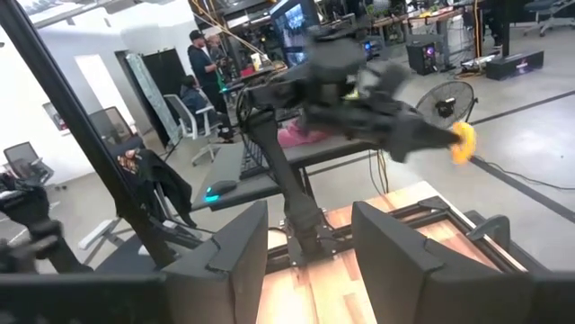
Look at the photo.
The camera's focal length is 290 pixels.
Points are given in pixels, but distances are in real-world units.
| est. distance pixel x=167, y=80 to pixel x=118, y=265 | 3.9 meters. |
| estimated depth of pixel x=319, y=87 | 0.4 meters. |
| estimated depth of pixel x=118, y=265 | 1.7 meters. |
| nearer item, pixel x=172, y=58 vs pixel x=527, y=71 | Pixel x=527, y=71. |
